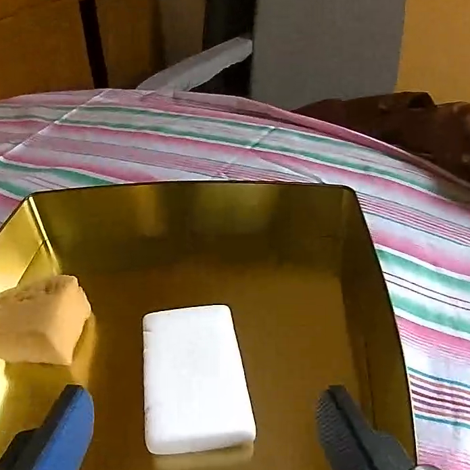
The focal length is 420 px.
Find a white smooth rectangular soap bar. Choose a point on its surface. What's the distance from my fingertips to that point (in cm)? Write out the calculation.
Where the fingertips would meet: at (207, 394), depth ≈ 12.9 cm
White smooth rectangular soap bar: at (196, 378), depth ≈ 22.6 cm
Forward = object depth − fingertip depth = 22.6 − 12.9 = 9.7 cm
Right of the fingertips ≈ -0.5 cm
Down from the fingertips ≈ 1.8 cm
Distance = √(forward² + right² + down²) = √(9.7² + (-0.5)² + 1.8²) = 9.9 cm
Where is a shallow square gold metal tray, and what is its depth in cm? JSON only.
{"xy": [375, 280], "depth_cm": 23.2}
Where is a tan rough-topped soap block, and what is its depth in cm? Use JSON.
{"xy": [34, 320], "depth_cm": 24.7}
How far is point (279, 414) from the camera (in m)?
0.229
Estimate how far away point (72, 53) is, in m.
1.026
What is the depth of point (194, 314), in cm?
26.4
